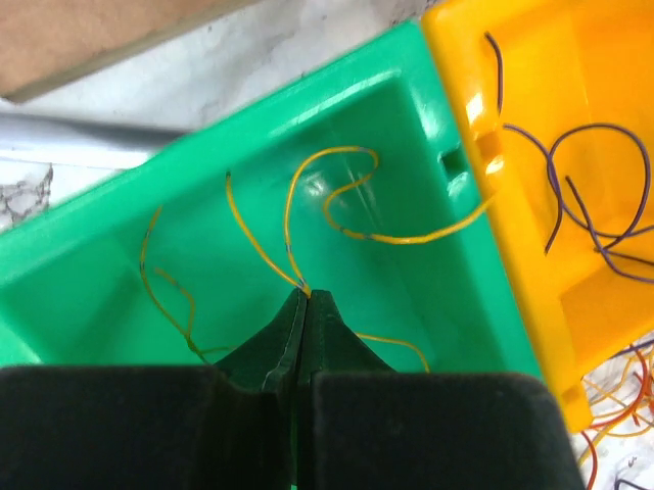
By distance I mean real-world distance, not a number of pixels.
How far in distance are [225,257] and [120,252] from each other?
0.141 feet

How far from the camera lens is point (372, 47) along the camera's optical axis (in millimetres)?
90

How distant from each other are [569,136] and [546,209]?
3.8 centimetres

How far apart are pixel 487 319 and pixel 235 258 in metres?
0.11

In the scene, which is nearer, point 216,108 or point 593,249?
point 216,108

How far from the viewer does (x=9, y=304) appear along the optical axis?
0.328ft

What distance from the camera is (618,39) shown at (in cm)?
17.2

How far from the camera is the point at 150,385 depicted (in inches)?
1.30

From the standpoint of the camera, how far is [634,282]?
0.692 feet

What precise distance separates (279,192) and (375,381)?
5.96 inches

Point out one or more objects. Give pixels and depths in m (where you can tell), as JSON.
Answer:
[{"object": "green bin", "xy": [429, 143], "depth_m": 0.101}, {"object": "yellow bin", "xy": [531, 61], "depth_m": 0.185}, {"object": "yellow wire", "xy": [251, 240]}]

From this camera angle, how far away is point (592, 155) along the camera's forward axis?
20.4 cm

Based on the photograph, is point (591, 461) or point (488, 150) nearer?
point (488, 150)

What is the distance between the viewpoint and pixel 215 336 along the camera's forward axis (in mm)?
190

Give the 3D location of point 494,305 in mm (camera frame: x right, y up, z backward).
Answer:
(49, -17, -120)

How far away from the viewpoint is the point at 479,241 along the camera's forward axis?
4.43 inches

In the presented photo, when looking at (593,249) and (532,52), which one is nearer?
(532,52)

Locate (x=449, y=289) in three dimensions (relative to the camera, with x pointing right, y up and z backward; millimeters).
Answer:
(42, -14, -140)
